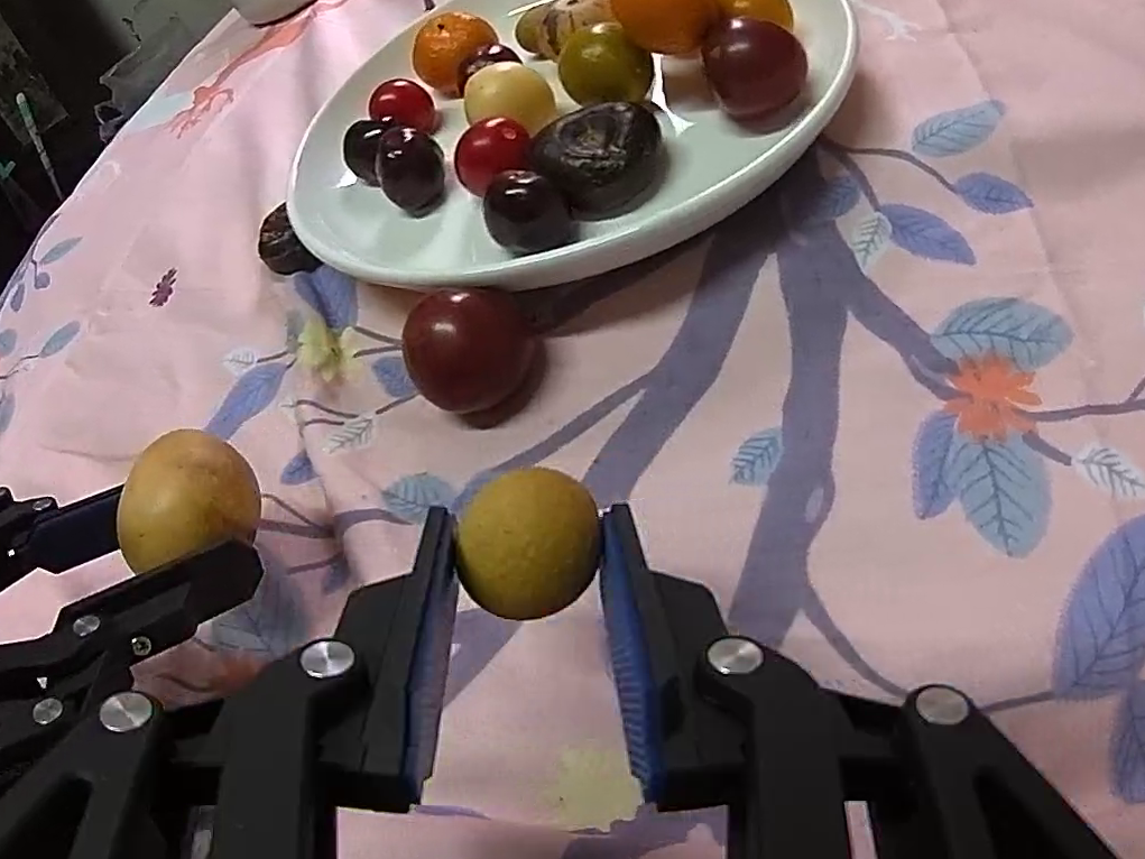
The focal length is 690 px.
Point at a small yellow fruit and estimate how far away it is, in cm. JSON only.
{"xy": [526, 539], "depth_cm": 10.7}
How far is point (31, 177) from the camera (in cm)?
150.7
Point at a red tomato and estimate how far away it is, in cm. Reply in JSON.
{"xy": [495, 145], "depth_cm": 24.6}
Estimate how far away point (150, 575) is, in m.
0.136
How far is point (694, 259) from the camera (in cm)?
22.0
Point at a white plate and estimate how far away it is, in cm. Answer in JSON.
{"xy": [700, 149], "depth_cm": 24.4}
